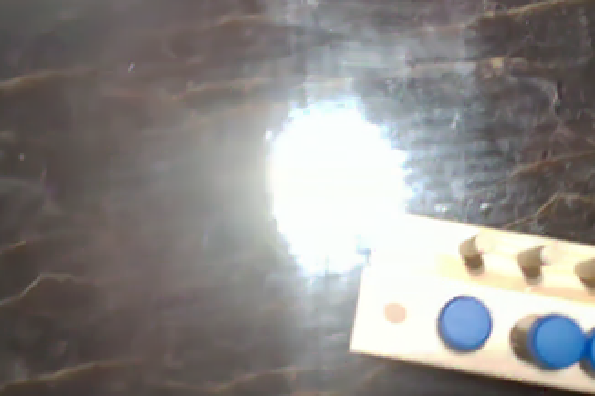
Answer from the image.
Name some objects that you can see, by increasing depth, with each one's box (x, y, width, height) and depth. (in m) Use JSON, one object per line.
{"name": "blue cap tube", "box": [438, 296, 55, 56], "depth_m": 0.306}
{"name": "blue cap tube", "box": [515, 314, 71, 56], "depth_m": 0.307}

